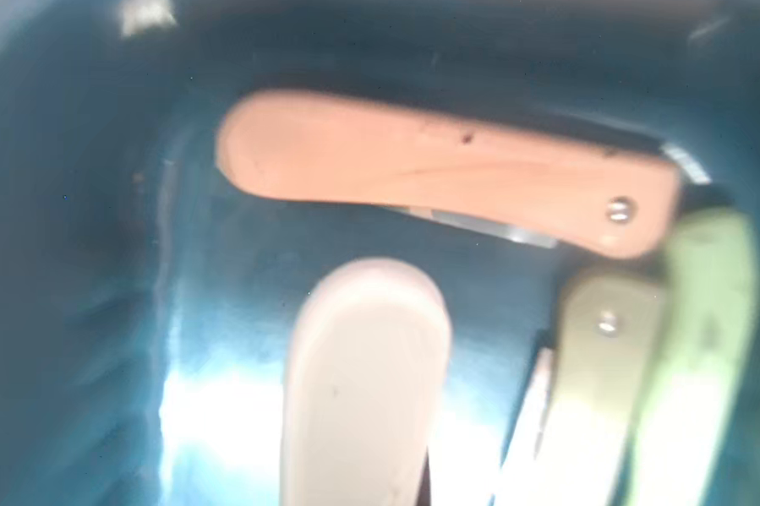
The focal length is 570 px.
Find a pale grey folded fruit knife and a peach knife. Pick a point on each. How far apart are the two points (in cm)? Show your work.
Pale grey folded fruit knife: at (362, 404), depth ≈ 8.0 cm
Peach knife: at (445, 176), depth ≈ 12.7 cm
Difference across the image ≈ 3.9 cm
Depth difference = 12.7 - 8.0 = 4.7 cm
Straight-line distance = sqrt(difference across the image^2 + depth difference^2) = sqrt(3.9^2 + 4.7^2) = 6.1 cm
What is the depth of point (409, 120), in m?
0.126
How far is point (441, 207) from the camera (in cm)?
12.9
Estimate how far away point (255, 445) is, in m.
0.149
